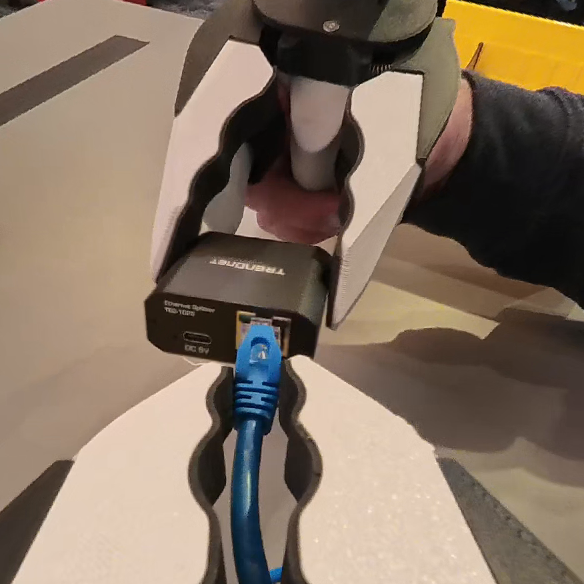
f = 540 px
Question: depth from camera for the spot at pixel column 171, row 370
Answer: ~32.9 centimetres

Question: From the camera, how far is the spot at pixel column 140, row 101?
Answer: ~61.3 centimetres

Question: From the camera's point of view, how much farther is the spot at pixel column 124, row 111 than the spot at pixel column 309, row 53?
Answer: ~35.7 centimetres

